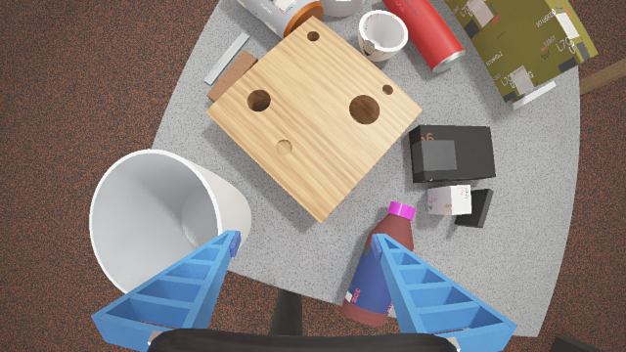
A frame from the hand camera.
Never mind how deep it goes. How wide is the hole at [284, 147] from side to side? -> ~0.016 metres
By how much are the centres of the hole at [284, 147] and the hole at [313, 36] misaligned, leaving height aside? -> ~0.132 metres
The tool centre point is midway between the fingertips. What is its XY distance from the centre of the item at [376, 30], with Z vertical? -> ~0.237 metres
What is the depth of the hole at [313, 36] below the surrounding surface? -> ~0.019 metres
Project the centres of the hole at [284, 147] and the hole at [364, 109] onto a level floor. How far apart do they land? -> ~0.093 metres
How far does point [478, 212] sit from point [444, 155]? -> ~0.076 metres
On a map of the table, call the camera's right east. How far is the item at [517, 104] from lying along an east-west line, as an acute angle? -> ~26 deg
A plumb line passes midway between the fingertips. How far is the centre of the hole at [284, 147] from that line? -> ~0.076 metres
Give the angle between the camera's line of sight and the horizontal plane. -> ~84 deg
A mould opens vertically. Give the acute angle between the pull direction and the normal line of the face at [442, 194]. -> ~90 deg
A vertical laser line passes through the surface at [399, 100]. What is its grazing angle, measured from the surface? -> ~90 deg
